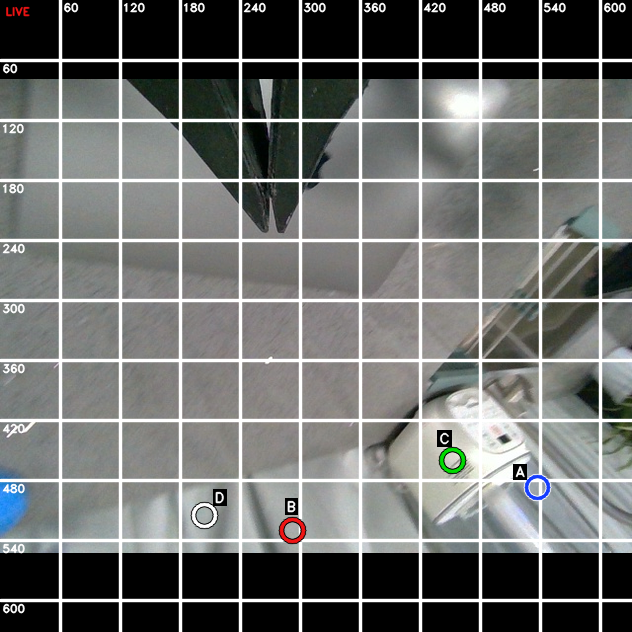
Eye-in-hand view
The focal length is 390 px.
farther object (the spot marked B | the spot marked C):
spot marked C
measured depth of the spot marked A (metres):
0.697
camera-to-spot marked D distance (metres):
0.550
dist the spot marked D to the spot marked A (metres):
0.574
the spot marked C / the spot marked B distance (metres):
0.301
